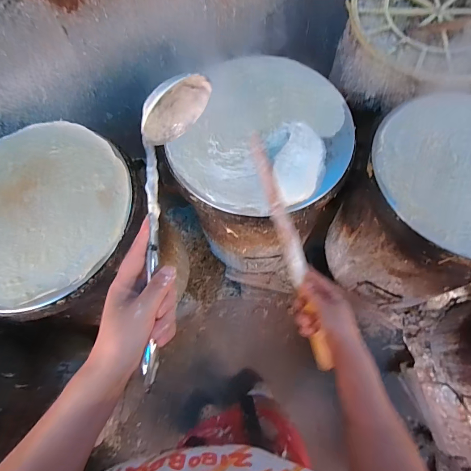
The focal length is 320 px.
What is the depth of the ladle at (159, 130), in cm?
34.6
